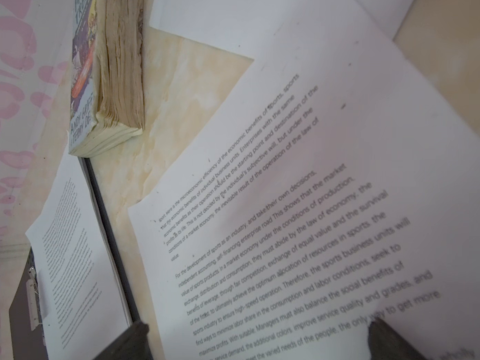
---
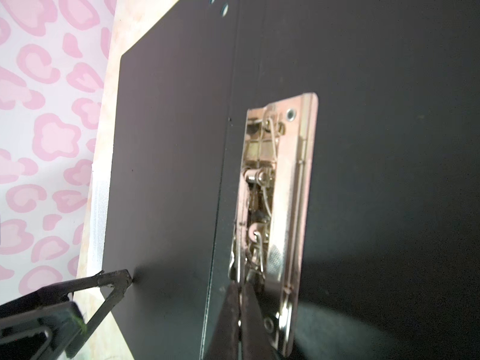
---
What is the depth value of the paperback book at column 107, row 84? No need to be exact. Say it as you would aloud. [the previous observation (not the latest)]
eighteen centimetres

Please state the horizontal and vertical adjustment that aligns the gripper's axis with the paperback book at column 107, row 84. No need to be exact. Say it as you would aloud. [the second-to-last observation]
left twelve centimetres, up eight centimetres

